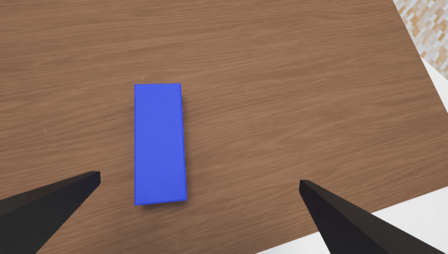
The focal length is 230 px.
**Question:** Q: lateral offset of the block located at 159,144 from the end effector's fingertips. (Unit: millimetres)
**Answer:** That's 39 millimetres left.

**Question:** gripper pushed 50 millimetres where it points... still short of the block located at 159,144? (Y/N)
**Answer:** Y

